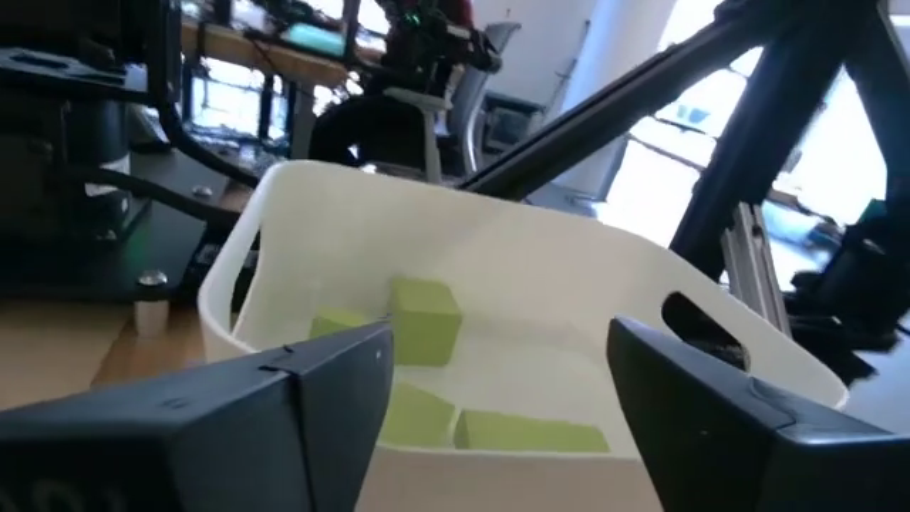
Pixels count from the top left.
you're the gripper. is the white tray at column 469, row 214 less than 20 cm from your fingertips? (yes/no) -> yes
